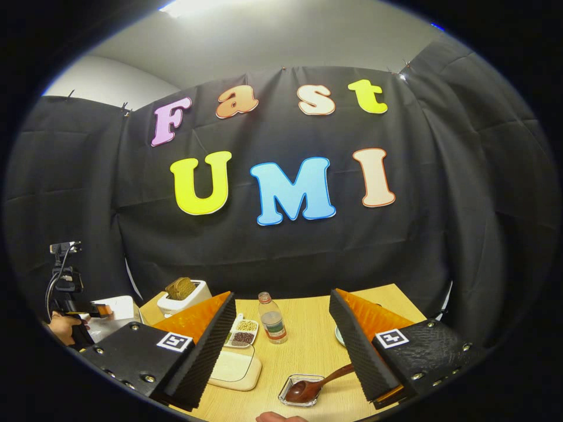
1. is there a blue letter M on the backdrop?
Yes, a blue M is in the lower row of letters.
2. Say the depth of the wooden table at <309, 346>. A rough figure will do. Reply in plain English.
The image puts the wooden table at <309, 346> at a depth of 16 inches.
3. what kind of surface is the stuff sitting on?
It's sitting on a light wood-look tabletop.
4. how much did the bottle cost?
Can't tell the bottle's price from a photo.
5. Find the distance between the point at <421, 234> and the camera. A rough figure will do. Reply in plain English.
The point at <421, 234> sits 30 inches from the camera.
